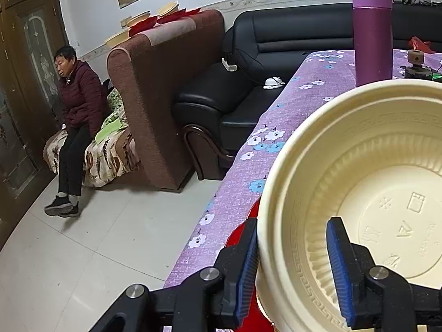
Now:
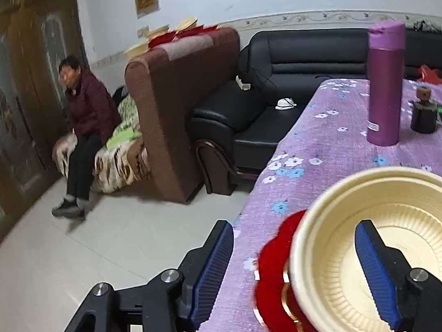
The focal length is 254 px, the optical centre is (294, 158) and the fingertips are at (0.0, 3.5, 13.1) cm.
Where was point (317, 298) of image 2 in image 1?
[290, 289]
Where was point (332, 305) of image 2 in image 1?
[315, 296]
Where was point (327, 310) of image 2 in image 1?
[304, 302]
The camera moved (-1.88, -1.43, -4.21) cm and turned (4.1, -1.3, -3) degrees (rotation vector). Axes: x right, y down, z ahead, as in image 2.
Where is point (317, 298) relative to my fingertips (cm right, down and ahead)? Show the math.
Same point in image 1: (290, 289)
Lens distortion: too large to triangulate
Depth by eye ≈ 14.4 cm
Right of the camera ≈ 1.4 cm
Down from the camera ≈ 8.9 cm
Offset = (right, down, depth) - fingertips = (1.4, 8.9, 14.4) - (0.0, 3.5, 13.1) = (1.4, 5.4, 1.3) cm
Between the fingers? no
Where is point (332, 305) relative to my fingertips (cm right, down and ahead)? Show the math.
Same point in image 1: (315, 296)
Lens distortion: too large to triangulate
Depth by eye ≈ 16.4 cm
Right of the camera ≈ 2.8 cm
Down from the camera ≈ 10.9 cm
Offset = (right, down, depth) - fingertips = (2.8, 10.9, 16.4) - (0.0, 3.5, 13.1) = (2.8, 7.4, 3.3) cm
Between the fingers? no
